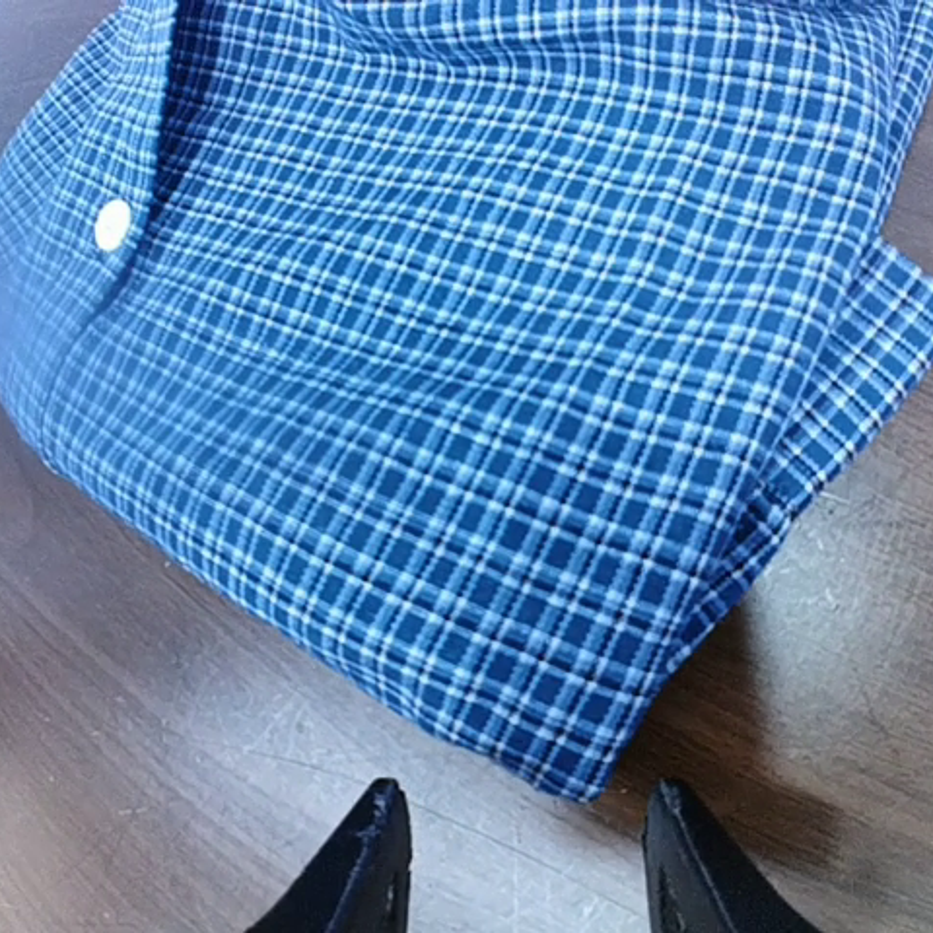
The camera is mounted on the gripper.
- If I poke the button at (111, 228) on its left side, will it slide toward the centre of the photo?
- yes
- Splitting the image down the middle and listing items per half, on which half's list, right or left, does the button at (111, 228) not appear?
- right
